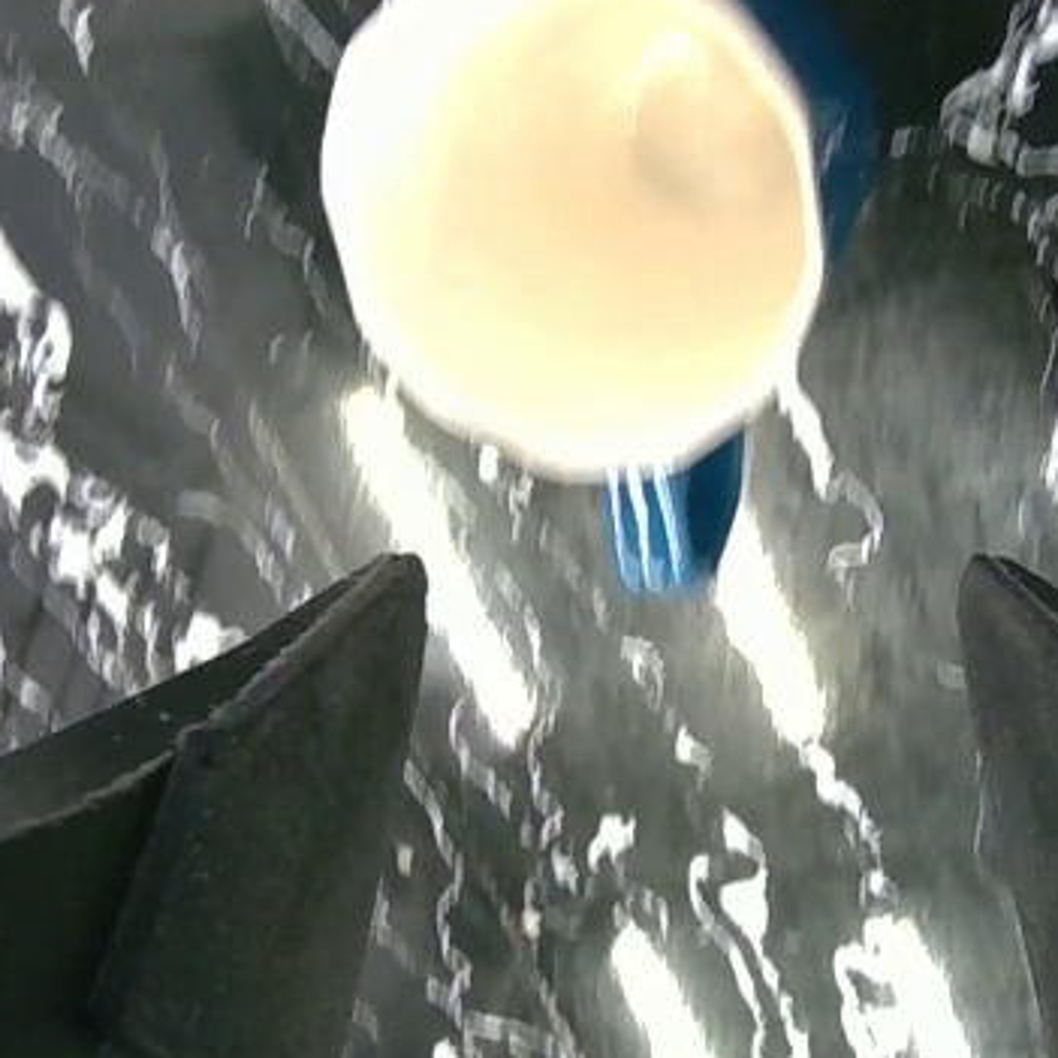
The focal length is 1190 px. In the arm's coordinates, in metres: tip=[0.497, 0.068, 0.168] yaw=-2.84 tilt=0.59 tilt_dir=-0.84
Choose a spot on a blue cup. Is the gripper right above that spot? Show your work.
Blue cup: at (673, 516)
Where the gripper would land: (867, 302)
Error right in the image ≈ -0.020 m
Error up in the image ≈ -0.016 m
Image right, in the arm's axes = (cos(yaw), sin(yaw)) = (cos(-2.84), sin(-2.84)) = (-0.955, -0.297)
Image up, in the arm's axes = (-sin(yaw), cos(yaw)) = (0.297, -0.955)
Move = error right × image right + error up × image up = -0.020 × (-0.955, -0.297) + (-0.016) × (0.297, -0.955) = (0.014, 0.021) m
Target = tip + move = (0.497, 0.068) + (0.014, 0.021) = (0.511, 0.089) m
Distance to move = √(0.014² + 0.021²) = 0.025 m
Lined up (within 0.02 m)? 0.025 ≥ 0.02, so no
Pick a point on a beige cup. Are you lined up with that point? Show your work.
Beige cup: at (574, 185)
Where the gripper would land: (867, 302)
Error right in the image ≈ -0.034 m
Error up in the image ≈ 0.042 m
Image right, in the arm's axes = (cos(yaw), sin(yaw)) = (cos(-2.84), sin(-2.84)) = (-0.955, -0.297)
Image up, in the arm's axes = (-sin(yaw), cos(yaw)) = (0.297, -0.955)
Move = error right × image right + error up × image up = -0.034 × (-0.955, -0.297) + 0.042 × (0.297, -0.955) = (0.045, -0.030) m
Target = tip + move = (0.497, 0.068) + (0.045, -0.030) = (0.542, 0.038) m
Distance to move = √(0.045² + (-0.030)²) = 0.054 m
Lined up (within 0.02 m)? 0.054 ≥ 0.02, so no
